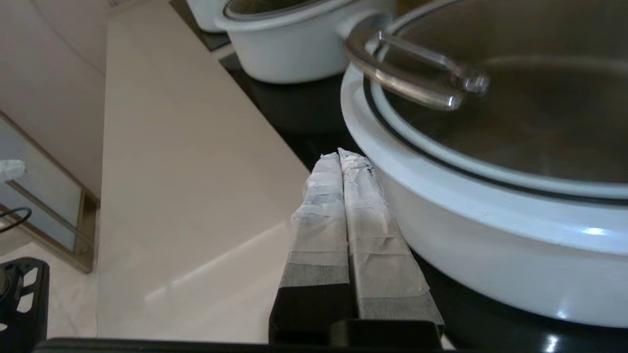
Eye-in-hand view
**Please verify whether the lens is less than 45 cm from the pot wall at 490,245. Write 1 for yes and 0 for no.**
1

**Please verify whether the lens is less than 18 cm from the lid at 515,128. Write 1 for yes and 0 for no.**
0

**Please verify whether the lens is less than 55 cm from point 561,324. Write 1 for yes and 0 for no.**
1

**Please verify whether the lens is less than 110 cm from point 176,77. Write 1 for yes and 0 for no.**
1

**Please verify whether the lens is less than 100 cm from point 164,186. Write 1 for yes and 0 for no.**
1

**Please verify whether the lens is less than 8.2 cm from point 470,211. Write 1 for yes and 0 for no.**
0

